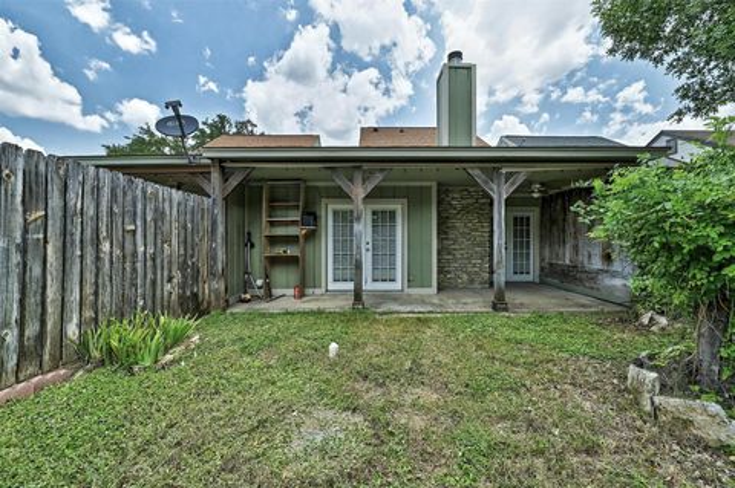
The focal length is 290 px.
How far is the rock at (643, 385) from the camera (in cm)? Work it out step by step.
Endpoints: (644, 368), (644, 411)
True size ≈ 28.7 cm
Size in the image = 411 − 368 = 43 px
Depth = focal length × true size / size in the image = 290 × 28.7 / 43 = 193.6 cm
